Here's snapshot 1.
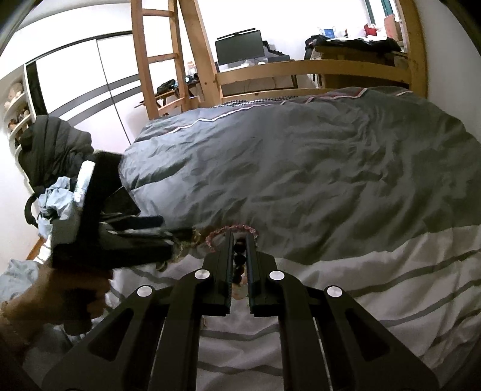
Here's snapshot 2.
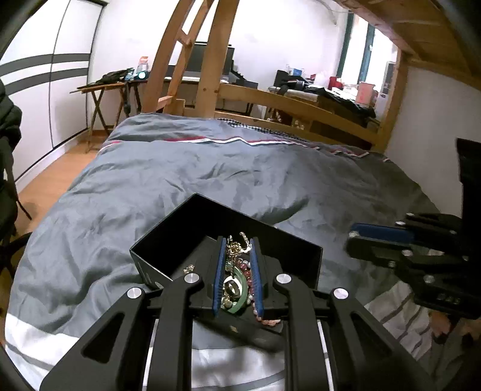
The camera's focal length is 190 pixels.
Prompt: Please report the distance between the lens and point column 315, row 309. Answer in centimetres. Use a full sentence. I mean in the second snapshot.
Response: Point column 315, row 309 appears at a camera distance of 6.3 cm.

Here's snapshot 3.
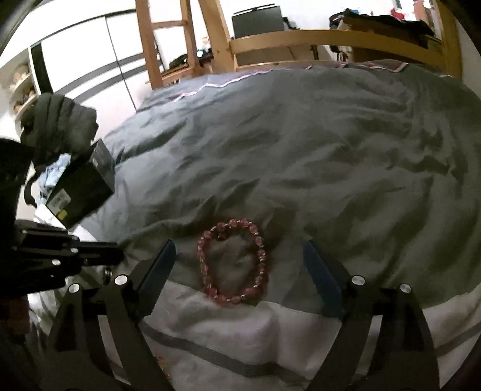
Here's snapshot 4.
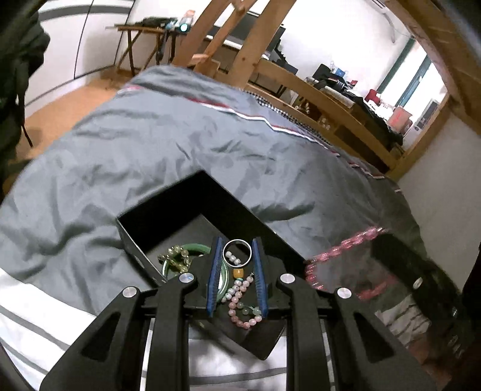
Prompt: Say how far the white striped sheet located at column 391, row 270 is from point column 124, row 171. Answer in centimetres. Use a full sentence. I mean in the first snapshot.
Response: Going straight from the white striped sheet located at column 391, row 270 to point column 124, row 171 covers 64.7 cm.

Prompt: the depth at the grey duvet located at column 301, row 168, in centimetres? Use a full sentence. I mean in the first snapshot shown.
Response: The range from the camera to the grey duvet located at column 301, row 168 is 31.7 cm.

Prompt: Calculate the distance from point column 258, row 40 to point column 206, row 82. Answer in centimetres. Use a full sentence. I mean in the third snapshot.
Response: Going straight from point column 258, row 40 to point column 206, row 82 covers 37.1 cm.

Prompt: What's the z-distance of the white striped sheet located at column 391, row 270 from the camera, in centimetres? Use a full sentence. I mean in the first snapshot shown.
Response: The estimated depth of the white striped sheet located at column 391, row 270 from the camera is 14.2 cm.

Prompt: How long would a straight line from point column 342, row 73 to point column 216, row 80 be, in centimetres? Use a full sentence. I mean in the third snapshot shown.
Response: A straight line from point column 342, row 73 to point column 216, row 80 would be 37.0 cm long.

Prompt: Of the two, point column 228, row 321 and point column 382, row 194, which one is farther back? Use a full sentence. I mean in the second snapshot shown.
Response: Between point column 228, row 321 and point column 382, row 194, the greater distance from the camera belongs to point column 382, row 194.

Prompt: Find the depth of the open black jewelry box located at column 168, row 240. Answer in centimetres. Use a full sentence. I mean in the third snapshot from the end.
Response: The open black jewelry box located at column 168, row 240 has a depth from the camera of 20.1 cm.

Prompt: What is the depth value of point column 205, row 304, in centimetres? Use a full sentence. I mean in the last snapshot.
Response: Point column 205, row 304 is at a depth of 6.6 cm.

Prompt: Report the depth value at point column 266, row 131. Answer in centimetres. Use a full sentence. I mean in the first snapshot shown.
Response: The distance from the camera to point column 266, row 131 comes out to 44.2 cm.

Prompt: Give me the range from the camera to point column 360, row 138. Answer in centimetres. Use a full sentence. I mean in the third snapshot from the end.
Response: Point column 360, row 138 lies at roughly 93.5 cm from the camera.

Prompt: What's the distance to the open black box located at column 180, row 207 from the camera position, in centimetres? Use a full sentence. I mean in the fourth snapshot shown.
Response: The depth at the open black box located at column 180, row 207 is 21.5 cm.

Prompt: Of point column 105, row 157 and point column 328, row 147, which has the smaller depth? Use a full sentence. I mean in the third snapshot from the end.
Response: Of point column 328, row 147 and point column 105, row 157, the one nearer the lens is point column 105, row 157.

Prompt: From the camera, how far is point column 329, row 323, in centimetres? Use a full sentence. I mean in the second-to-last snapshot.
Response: Relative to the camera, point column 329, row 323 sits at a depth of 7.9 cm.

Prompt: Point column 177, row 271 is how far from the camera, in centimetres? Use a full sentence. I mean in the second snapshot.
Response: From where the picture was taken, point column 177, row 271 is about 20.8 cm away.

